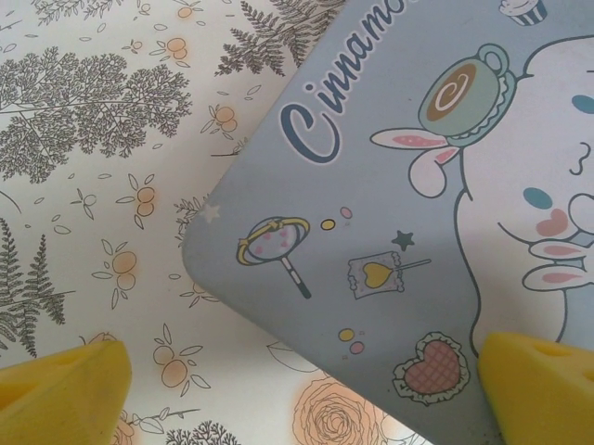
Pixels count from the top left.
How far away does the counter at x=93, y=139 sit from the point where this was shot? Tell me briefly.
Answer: About 0.205 m.
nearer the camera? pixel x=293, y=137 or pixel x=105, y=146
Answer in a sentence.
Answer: Pixel x=293, y=137 is closer.
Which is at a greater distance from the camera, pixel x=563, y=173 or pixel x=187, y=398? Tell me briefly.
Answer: pixel x=187, y=398
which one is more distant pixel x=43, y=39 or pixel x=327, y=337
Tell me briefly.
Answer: Probably pixel x=43, y=39.
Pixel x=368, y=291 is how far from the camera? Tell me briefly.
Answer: Estimated at 0.100 m.
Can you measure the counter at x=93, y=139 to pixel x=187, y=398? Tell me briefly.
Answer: Close to 0.150 m.
